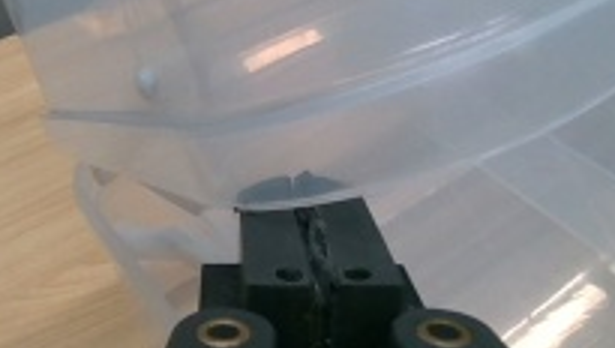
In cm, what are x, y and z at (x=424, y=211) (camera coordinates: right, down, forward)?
(5.8, 1.9, 34.2)

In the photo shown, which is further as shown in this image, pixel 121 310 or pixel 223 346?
pixel 121 310

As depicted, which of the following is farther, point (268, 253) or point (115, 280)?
point (115, 280)

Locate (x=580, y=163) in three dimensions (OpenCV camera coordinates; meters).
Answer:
(0.146, -0.005, 0.373)

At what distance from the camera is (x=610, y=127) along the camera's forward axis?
0.39m

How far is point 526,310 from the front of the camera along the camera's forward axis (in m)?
0.30

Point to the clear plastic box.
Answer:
[427, 13]

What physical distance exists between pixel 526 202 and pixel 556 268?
0.136 ft

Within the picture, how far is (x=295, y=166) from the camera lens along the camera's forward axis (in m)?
0.12

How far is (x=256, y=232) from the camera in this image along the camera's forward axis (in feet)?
0.32

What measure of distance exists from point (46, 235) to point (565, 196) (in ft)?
0.89

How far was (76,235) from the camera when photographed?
330 millimetres

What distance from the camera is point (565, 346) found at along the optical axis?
29.2 cm

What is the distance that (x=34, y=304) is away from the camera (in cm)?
29.9

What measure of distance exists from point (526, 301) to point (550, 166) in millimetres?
93

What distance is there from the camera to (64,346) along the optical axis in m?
0.28

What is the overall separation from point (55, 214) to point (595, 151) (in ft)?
0.98
